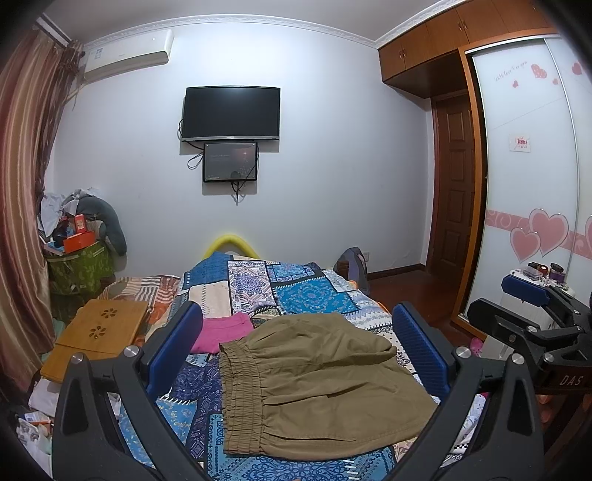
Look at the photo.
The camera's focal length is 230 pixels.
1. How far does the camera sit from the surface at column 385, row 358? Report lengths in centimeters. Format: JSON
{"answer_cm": 45.3}
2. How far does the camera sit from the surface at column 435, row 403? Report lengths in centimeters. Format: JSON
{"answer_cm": 28.0}
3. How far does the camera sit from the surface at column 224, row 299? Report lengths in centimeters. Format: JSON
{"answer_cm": 79.0}
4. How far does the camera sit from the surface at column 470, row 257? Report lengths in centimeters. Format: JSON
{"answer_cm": 117.9}
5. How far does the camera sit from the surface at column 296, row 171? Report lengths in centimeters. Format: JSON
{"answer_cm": 176.3}
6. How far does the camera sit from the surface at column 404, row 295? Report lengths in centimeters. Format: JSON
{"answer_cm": 187.6}
